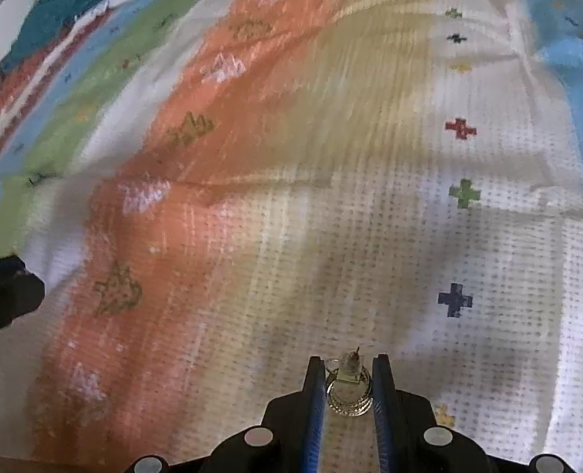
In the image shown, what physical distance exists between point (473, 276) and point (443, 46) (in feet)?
0.657

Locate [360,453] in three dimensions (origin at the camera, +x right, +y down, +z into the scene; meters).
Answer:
(0.027, 0.093, 0.133)

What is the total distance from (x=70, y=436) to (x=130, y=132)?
229 millimetres

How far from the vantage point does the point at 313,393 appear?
0.095 m

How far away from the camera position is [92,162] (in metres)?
0.266

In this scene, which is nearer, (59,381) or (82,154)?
(59,381)

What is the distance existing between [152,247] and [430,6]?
0.321 m

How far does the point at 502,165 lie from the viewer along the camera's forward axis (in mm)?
179

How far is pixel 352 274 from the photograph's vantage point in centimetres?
17.3

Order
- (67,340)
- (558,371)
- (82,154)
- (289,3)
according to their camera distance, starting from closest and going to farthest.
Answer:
(558,371)
(67,340)
(82,154)
(289,3)

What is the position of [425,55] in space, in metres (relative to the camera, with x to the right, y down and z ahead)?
(0.096, -0.144, 0.242)

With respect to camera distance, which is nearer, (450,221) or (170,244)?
(450,221)

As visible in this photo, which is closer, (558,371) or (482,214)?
(558,371)

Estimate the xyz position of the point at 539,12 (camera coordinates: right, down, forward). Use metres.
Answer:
(0.247, -0.258, 0.266)

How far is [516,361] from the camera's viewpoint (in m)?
0.132

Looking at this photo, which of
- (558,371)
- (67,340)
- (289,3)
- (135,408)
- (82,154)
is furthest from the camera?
(289,3)

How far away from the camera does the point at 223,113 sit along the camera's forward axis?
256 mm

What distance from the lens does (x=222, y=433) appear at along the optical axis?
151mm

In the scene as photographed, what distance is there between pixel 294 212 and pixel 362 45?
6.64 inches

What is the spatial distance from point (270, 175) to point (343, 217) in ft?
0.172

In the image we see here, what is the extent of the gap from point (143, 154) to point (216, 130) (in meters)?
0.062

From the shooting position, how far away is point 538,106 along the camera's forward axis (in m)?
0.198

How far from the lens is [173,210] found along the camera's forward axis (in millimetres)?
214
